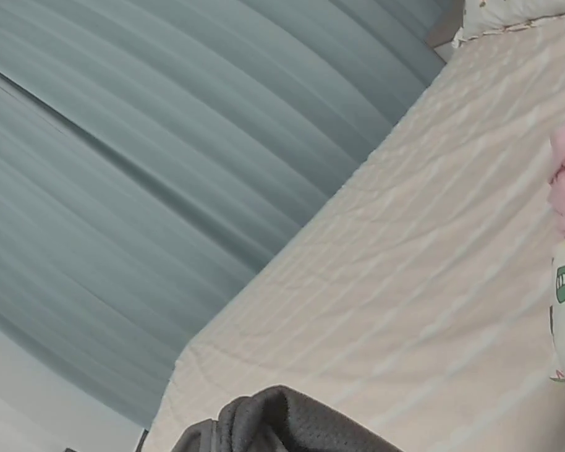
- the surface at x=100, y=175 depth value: 54.3in.
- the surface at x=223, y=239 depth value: 59.1in.
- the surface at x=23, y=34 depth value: 43.7in.
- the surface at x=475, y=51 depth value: 32.1in.
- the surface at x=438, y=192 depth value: 23.6in.
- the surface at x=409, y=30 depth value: 49.1in.
